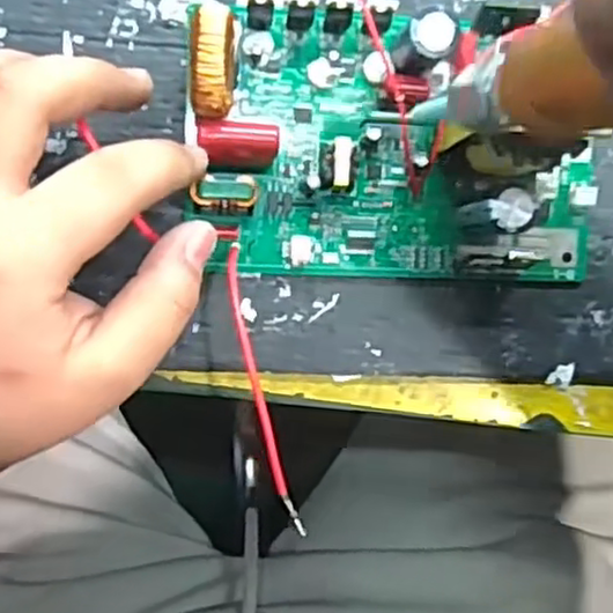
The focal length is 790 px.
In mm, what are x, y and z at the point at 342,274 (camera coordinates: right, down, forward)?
(13, -12, 293)

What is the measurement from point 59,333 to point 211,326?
0.240 ft

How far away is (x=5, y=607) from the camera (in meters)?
0.396

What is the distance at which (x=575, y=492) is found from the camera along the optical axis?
481 mm

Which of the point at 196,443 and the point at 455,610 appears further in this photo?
the point at 196,443

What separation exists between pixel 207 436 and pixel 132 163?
0.751 metres

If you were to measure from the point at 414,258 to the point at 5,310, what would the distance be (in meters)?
0.147

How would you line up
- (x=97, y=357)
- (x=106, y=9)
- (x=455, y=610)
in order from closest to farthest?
(x=97, y=357), (x=106, y=9), (x=455, y=610)

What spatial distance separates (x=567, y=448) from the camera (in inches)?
19.12

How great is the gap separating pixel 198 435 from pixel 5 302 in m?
0.748

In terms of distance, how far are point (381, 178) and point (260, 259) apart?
0.174 ft

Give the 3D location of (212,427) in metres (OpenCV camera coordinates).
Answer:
(-0.113, 0.145, 0.946)

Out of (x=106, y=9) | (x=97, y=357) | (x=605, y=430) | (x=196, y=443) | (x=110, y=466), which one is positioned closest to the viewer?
(x=97, y=357)

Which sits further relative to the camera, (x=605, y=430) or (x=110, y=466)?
(x=110, y=466)

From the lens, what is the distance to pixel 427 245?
0.966ft

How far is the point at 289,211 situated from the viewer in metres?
0.288

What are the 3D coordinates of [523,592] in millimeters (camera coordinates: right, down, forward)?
(118, 156, 426)

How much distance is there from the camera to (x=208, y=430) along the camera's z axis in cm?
94.5

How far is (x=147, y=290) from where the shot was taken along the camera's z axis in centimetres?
24.2

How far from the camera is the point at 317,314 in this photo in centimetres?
29.3

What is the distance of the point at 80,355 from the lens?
0.233m

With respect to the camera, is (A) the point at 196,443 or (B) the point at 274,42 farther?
(A) the point at 196,443

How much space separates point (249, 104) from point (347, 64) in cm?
3.9
